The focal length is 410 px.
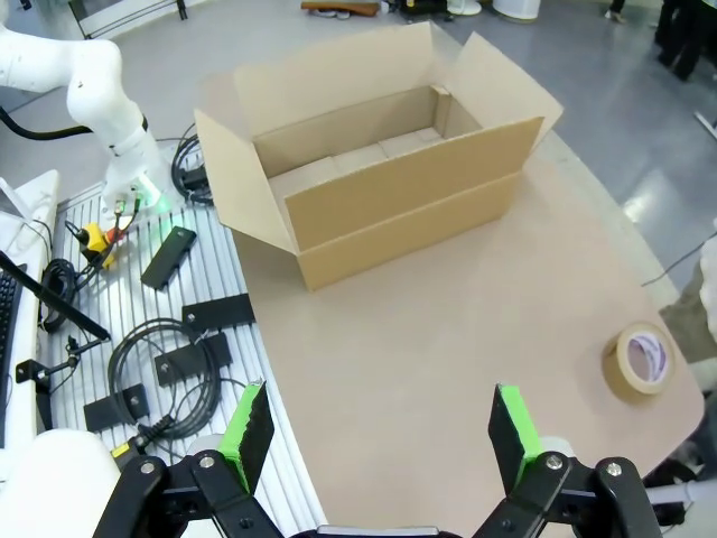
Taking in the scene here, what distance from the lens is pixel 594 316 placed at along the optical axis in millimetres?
556

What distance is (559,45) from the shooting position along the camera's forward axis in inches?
99.79

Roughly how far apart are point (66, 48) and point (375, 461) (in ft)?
2.834

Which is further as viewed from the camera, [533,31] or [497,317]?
[533,31]

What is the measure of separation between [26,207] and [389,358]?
102.0 cm

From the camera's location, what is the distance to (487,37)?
8.371 feet

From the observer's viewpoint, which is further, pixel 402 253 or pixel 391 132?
pixel 391 132

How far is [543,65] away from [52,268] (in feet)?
9.714

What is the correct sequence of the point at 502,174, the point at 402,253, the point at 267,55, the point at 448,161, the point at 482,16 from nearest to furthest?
the point at 448,161, the point at 502,174, the point at 402,253, the point at 267,55, the point at 482,16

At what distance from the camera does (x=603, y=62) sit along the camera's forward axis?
2434mm

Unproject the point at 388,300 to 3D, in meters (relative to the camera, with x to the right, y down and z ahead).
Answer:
(0.041, 0.033, 0.587)

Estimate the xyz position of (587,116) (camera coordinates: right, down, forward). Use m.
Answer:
(1.405, -0.998, 2.089)

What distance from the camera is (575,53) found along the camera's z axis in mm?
2485

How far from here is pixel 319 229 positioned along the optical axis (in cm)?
47.5

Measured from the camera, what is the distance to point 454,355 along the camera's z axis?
1.777 ft

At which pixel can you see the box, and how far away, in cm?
(403, 214), 52.5 cm

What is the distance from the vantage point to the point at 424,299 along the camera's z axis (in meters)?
0.586

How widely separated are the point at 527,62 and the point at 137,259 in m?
2.715
